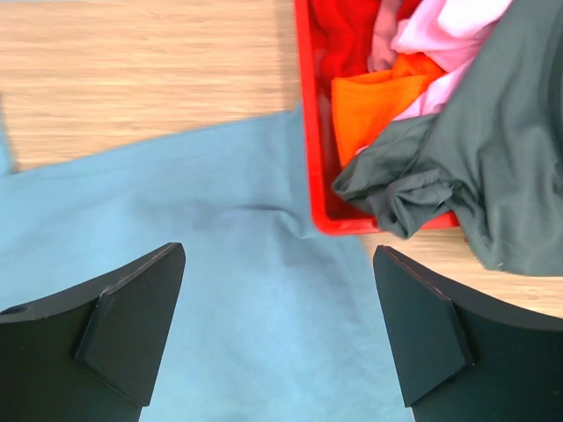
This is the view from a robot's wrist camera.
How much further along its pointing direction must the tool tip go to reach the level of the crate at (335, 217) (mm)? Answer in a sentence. Only counting the approach direction, the crate at (335, 217) is forward of the fingertip plane by 118 millimeters.
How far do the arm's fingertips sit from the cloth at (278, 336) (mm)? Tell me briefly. Distance from the fingertips to the cloth at (278, 336): 261 millimeters.
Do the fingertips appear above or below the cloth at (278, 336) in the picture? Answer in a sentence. In the picture, the fingertips are above the cloth at (278, 336).
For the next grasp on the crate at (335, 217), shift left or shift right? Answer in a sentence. Aligning the TCP with the crate at (335, 217) requires a shift to the right.
